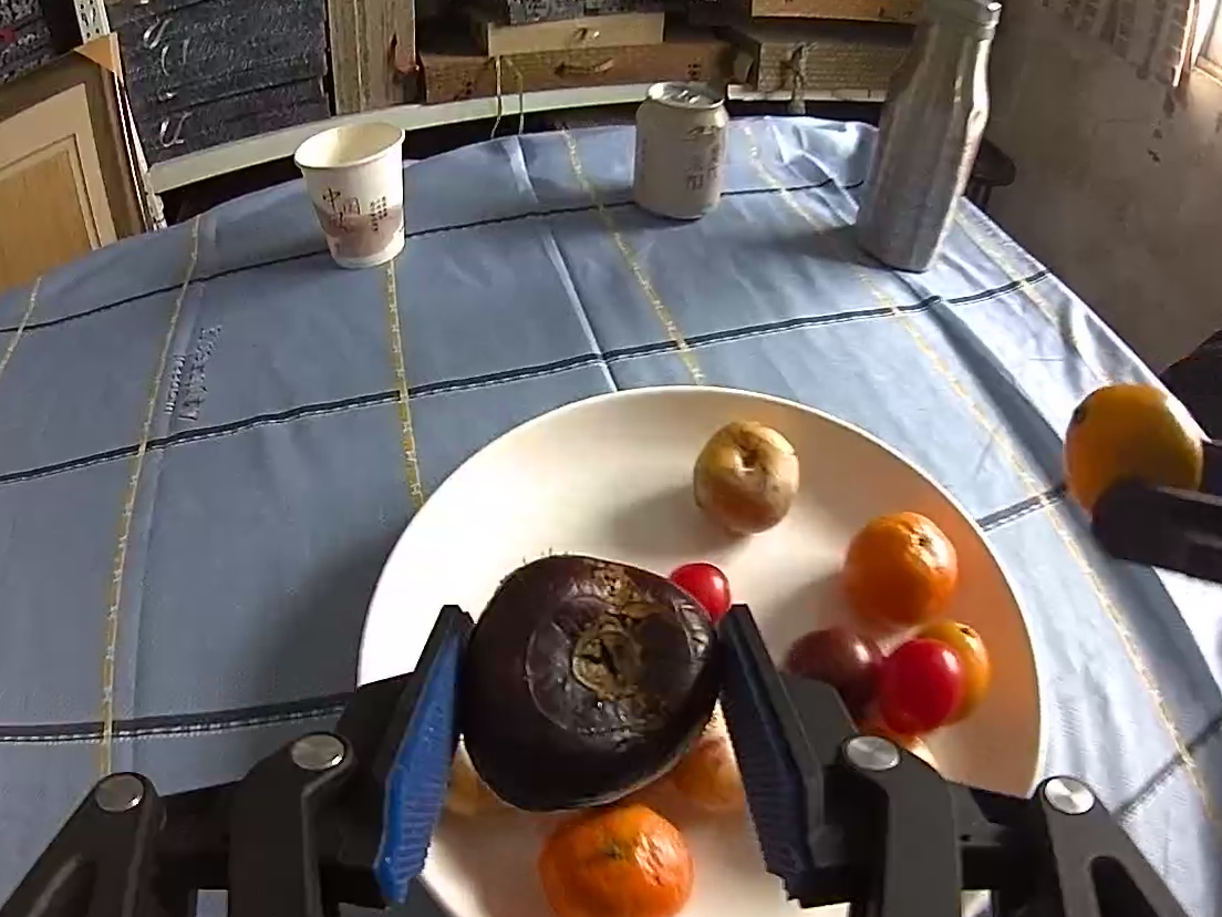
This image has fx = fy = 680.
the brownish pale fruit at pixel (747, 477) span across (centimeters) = 4.4
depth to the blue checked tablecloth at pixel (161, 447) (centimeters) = 32.1
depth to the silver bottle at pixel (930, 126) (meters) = 0.376
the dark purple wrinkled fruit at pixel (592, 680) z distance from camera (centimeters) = 10.4
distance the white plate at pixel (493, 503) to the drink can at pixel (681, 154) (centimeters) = 29.4
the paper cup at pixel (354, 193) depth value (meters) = 0.383
